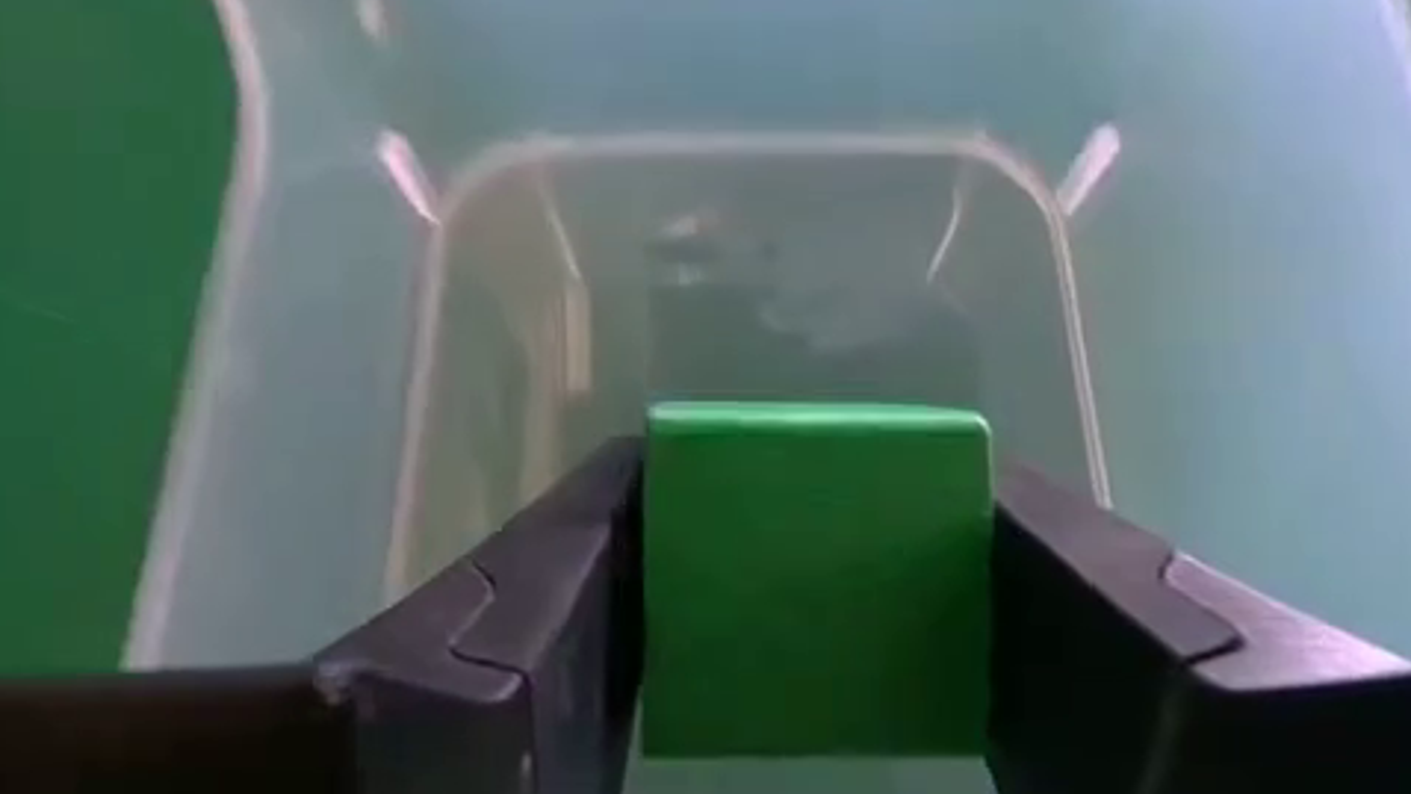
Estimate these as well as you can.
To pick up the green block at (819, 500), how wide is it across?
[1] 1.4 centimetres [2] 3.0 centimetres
[2] 3.0 centimetres
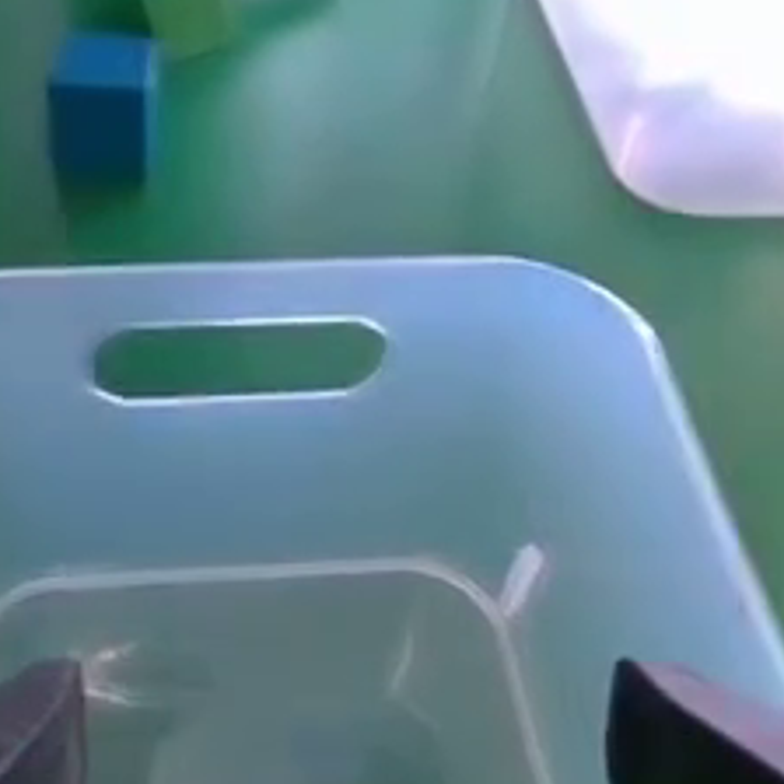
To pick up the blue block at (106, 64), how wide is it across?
3.1 centimetres
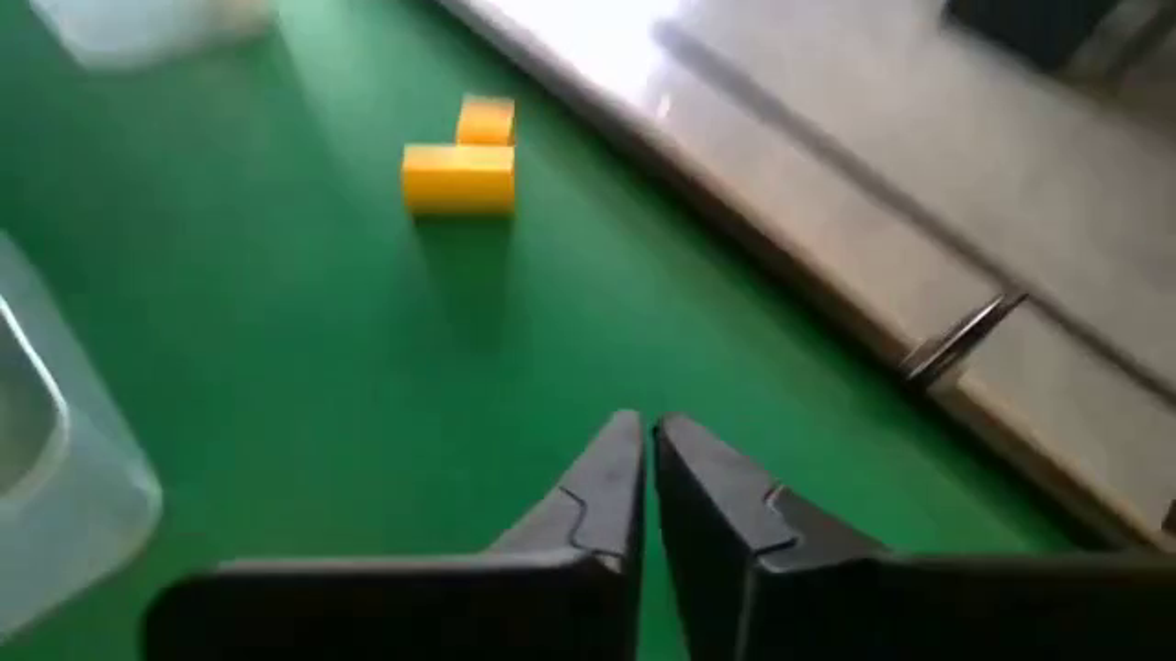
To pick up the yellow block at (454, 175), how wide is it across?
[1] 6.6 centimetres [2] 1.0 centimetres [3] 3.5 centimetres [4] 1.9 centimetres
[3] 3.5 centimetres
